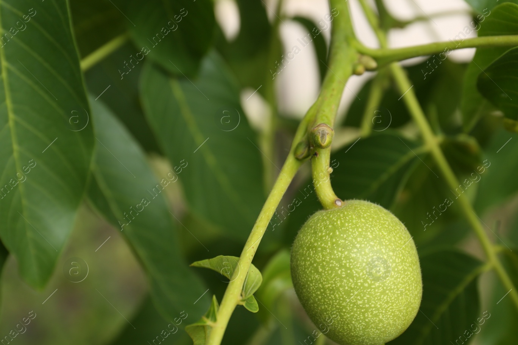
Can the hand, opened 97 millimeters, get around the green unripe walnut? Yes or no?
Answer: Yes
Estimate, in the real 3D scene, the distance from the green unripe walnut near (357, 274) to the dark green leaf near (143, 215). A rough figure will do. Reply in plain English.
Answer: Measured point to point, the green unripe walnut near (357, 274) and the dark green leaf near (143, 215) are 103 millimeters apart.
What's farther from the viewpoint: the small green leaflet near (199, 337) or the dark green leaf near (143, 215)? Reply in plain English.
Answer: Measured from the camera, the farther of the small green leaflet near (199, 337) and the dark green leaf near (143, 215) is the dark green leaf.
